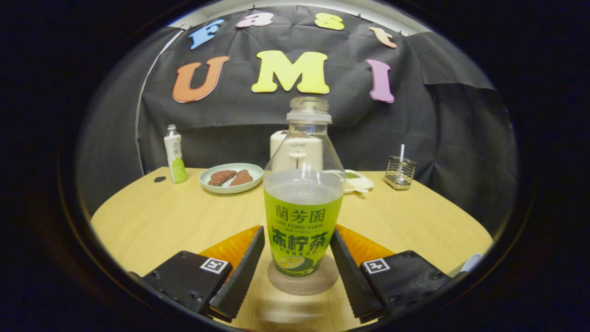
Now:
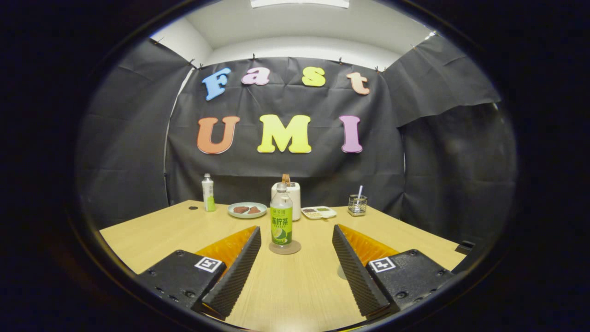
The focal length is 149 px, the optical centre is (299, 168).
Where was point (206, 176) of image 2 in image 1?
[170, 128]
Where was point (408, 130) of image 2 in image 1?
[441, 95]
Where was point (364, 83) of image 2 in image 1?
[389, 38]
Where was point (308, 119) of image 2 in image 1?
[323, 56]
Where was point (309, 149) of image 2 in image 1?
[326, 89]
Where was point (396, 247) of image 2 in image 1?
[458, 246]
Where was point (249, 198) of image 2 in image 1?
[240, 156]
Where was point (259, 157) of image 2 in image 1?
[254, 99]
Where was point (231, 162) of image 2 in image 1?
[214, 109]
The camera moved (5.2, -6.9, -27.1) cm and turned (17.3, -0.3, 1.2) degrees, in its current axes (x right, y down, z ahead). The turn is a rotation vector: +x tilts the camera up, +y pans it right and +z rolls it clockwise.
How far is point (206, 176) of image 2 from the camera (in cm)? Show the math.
In image 1: (170, 128)
Lens distortion: too large to triangulate
Estimated depth ≈ 60.4 cm
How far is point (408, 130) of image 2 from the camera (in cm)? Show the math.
In image 1: (441, 95)
Lens distortion: too large to triangulate
Estimated depth ≈ 82.0 cm
